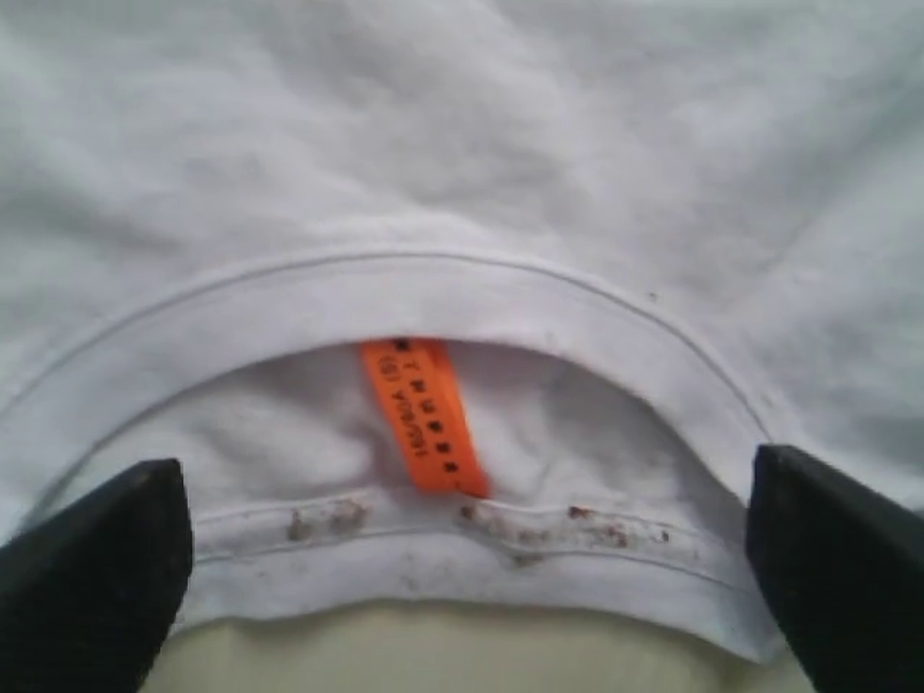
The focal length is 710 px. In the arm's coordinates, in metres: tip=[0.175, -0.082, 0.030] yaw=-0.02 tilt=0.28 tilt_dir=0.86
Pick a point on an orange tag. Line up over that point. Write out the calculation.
Orange tag: pixel (412, 374)
Spot straight below the gripper: (438, 439)
Gap right in the image ≈ -0.005 m
Gap up in the image ≈ 0.015 m
Image right, in the arm's axes = (cos(yaw), sin(yaw)) = (cos(-0.02), sin(-0.02)) = (1.000, -0.020)
Image up, in the arm's axes = (-sin(yaw), cos(yaw)) = (0.020, 1.000)
Move = gap right × image right + gap up × image up = -0.005 × (1.000, -0.020) + 0.015 × (0.020, 1.000) = (-0.005, 0.015) m
New position = tip + move = (0.175, -0.082) + (-0.005, 0.015) = (0.170, -0.067) m
Distance to move = √((-0.005)² + 0.015²) = 0.016 m
Lined up to begin with (within 0.02 m)? 0.016 < 0.02, so yes
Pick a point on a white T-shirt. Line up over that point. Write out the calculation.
White T-shirt: pixel (646, 205)
Spot straight below the gripper: (438, 439)
Gap right in the image ≈ 0.049 m
Gap up in the image ≈ 0.050 m
Image right, in the arm's axes = (cos(yaw), sin(yaw)) = (cos(-0.02), sin(-0.02)) = (1.000, -0.020)
Image up, in the arm's axes = (-sin(yaw), cos(yaw)) = (0.020, 1.000)
Move = gap right × image right + gap up × image up = 0.049 × (1.000, -0.020) + 0.050 × (0.020, 1.000) = (0.050, 0.049) m
New position = tip + move = (0.175, -0.082) + (0.050, 0.049) = (0.225, -0.033) m
Distance to move = √(0.050² + 0.049²) = 0.070 m
Lined up to begin with (within 0.02 m)? 0.070 ≥ 0.02, so no
